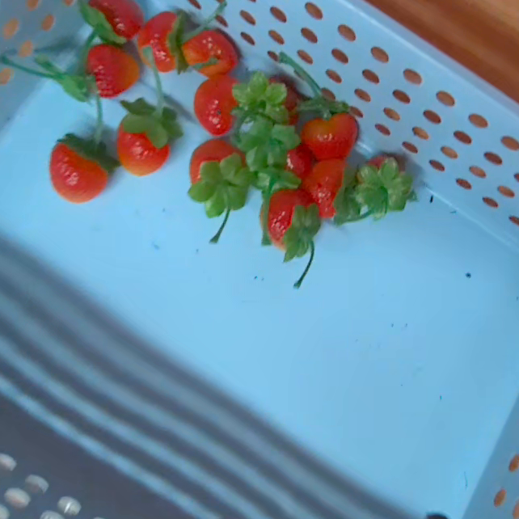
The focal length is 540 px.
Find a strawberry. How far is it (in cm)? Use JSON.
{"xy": [82, 167], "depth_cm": 24.8}
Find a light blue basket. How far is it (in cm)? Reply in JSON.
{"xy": [38, 380], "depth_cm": 23.9}
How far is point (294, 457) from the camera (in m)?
0.246
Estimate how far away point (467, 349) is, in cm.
26.3
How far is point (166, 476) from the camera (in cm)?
23.9
